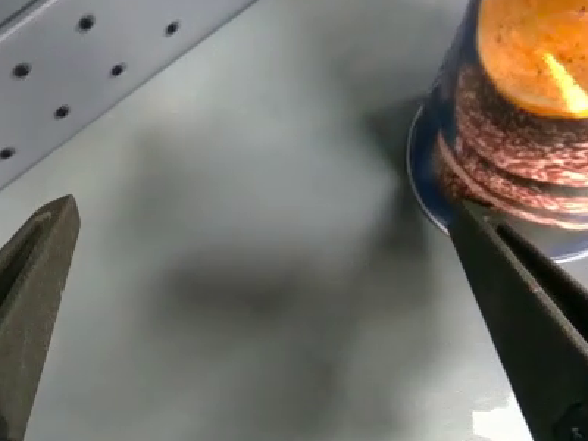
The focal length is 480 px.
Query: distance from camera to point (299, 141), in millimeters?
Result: It's 173 millimeters away.
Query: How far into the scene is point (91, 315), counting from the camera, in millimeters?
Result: I'd estimate 157 millimeters.
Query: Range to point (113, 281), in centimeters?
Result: About 16.1 centimeters from the camera.
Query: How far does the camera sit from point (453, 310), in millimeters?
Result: I'd say 150 millimeters.
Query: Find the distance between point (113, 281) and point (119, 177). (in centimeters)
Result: ~4.0 centimeters
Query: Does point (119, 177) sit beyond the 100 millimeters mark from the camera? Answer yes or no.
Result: Yes
